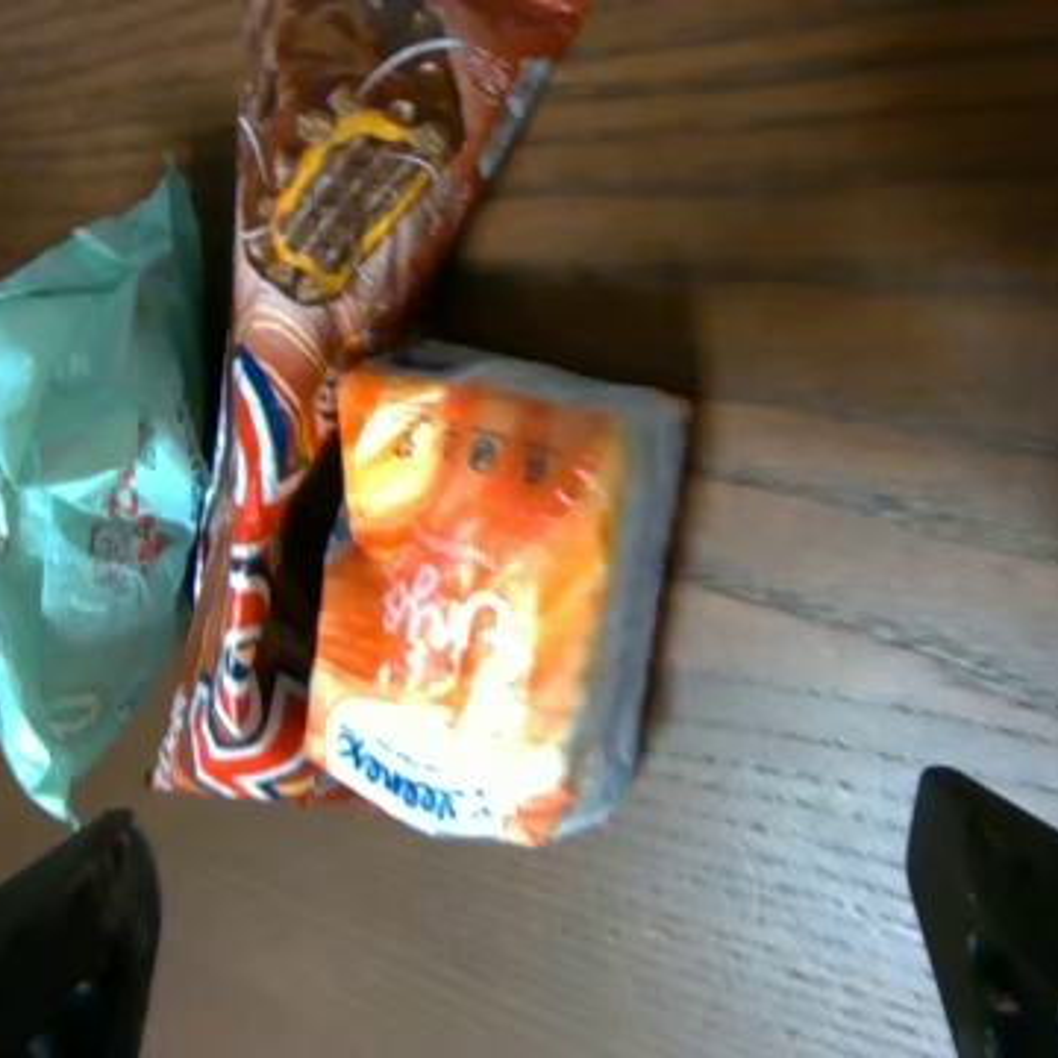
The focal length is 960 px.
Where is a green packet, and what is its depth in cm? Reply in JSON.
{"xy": [66, 383], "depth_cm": 14.7}
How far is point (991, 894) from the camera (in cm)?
7.8
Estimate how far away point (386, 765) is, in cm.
14.8
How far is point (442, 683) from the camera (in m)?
0.138
